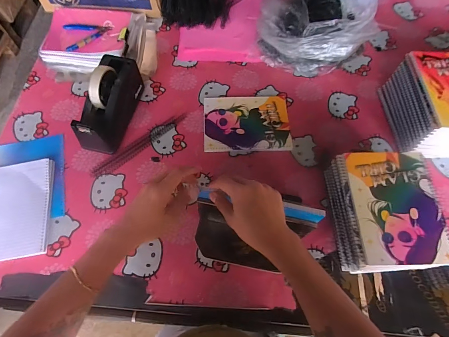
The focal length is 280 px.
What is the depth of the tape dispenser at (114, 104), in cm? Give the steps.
Endpoints: (127, 57), (88, 150)
Real span: about 21.6 cm
Apparent span = sqrt((127 - 88)^2 + (150 - 57)^2) = 101 px
Distance = focal length * real span / apparent span = 280 * 21.6 / 101 = 59.9 cm
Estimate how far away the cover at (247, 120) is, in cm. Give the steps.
Endpoints: (203, 124), (289, 123)
Real span: about 20.0 cm
Apparent span = sqrt((289 - 203)^2 + (124 - 123)^2) = 86 px
Distance = focal length * real span / apparent span = 280 * 20.0 / 86 = 65.1 cm
